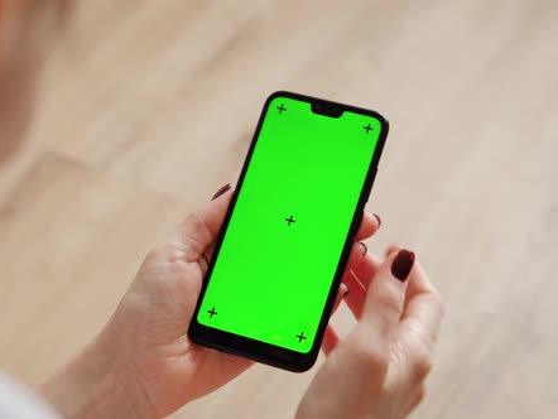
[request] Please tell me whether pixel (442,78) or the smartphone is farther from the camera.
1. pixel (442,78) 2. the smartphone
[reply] 1
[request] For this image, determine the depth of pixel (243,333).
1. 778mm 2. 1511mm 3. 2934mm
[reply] 1
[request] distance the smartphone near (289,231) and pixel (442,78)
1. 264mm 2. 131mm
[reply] 1
